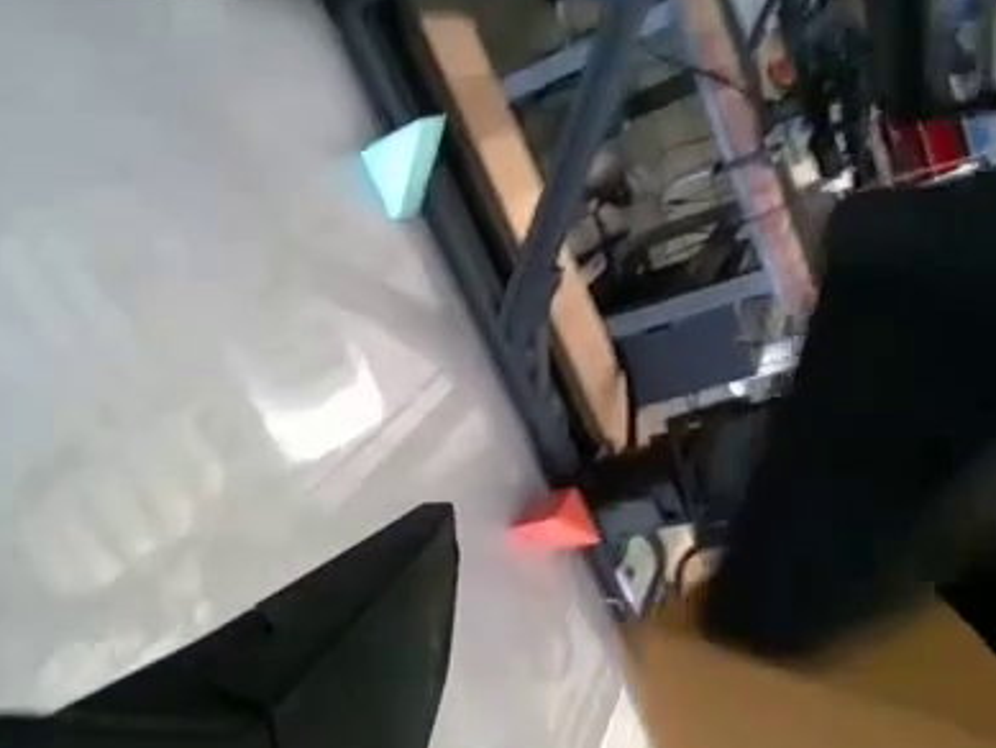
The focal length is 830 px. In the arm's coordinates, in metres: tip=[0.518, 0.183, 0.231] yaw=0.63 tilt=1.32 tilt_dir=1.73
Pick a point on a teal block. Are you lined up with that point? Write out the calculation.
Teal block: at (400, 154)
Where the gripper would land if lowered vertically: (664, 547)
Gap right in the image ≈ 0.092 m (as if seen from straight overhead; perspective puts the point's pixel left of the landing spot)
Gap up in the image ≈ 0.334 m
Image right, in the arm's axes = (cos(yaw), sin(yaw)) = (cos(0.63), sin(0.63)) = (0.808, 0.589)
Image up, in the arm's axes = (-sin(yaw), cos(yaw)) = (-0.589, 0.808)
Move = gap right × image right + gap up × image up = 0.092 × (0.808, 0.589) + 0.334 × (-0.589, 0.808) = (-0.122, 0.324) m
Target = tip + move = (0.518, 0.183) + (-0.122, 0.324) = (0.396, 0.507) m
Distance to move = √((-0.122)² + 0.324²) = 0.346 m
Lined up (within 0.02 m)? 0.346 ≥ 0.02, so no
